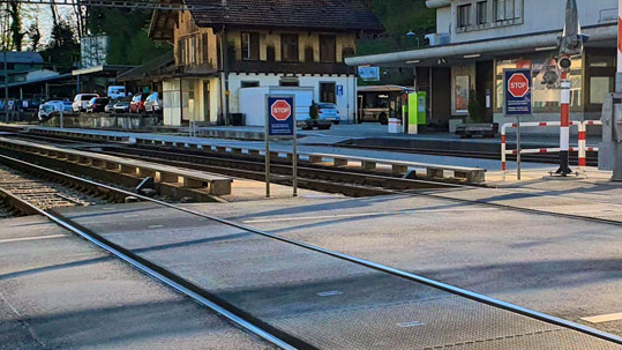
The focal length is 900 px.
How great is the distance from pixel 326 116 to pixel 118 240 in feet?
155

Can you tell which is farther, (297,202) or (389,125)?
(389,125)

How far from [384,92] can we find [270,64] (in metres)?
11.0

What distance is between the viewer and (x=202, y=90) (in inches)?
2510

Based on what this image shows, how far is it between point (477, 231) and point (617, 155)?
727cm

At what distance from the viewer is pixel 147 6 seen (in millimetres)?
52550

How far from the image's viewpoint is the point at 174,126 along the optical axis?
6560 centimetres

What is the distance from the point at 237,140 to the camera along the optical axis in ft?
127

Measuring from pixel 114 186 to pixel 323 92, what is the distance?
138 feet

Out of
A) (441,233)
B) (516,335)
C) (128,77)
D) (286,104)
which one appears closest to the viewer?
(516,335)

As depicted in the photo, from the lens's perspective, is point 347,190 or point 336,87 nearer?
point 347,190

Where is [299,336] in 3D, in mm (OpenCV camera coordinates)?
(-65, 1008, 5677)

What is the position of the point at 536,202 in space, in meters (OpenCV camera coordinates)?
(3.31, 0.41, 12.96)

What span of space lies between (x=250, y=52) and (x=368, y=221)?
5030 cm

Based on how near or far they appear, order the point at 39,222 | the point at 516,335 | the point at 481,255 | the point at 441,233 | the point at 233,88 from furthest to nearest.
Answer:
1. the point at 233,88
2. the point at 39,222
3. the point at 441,233
4. the point at 481,255
5. the point at 516,335

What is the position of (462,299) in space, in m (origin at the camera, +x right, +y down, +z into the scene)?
(1.11, 0.91, 6.52)

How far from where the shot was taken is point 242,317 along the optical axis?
6.34 meters

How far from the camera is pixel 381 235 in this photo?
10165mm

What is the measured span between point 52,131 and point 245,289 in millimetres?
51263

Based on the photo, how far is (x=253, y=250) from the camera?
30.5 feet

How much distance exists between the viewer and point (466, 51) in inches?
1580

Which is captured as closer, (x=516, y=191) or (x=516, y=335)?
(x=516, y=335)

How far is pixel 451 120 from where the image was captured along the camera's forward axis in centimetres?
4249
